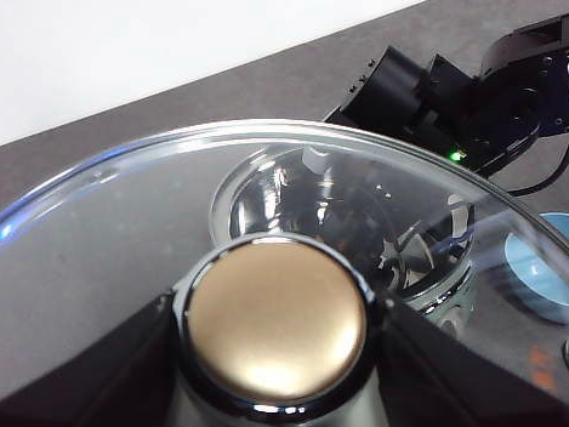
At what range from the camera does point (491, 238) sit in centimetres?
19.9

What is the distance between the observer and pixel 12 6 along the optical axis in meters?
0.738

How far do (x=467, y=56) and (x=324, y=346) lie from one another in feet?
2.978

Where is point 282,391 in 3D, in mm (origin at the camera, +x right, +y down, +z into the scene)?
(0, 32, 99)

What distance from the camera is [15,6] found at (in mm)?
739

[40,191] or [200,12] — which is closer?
[40,191]

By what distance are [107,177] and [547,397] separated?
156 millimetres

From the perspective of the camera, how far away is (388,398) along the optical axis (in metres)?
0.111

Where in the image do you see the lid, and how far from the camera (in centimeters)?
[121,267], 19.1 centimeters

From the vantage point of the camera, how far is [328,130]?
0.691 ft

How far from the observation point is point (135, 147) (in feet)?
0.649

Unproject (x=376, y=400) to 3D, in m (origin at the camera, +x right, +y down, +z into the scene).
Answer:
(0.019, 0.039, 0.118)

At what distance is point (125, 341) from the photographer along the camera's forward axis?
0.102 meters

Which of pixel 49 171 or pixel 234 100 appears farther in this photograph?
pixel 234 100

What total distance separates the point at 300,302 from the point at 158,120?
0.800 meters

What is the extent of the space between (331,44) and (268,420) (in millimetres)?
954

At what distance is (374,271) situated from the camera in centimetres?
21.2

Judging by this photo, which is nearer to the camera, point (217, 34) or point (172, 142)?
point (172, 142)
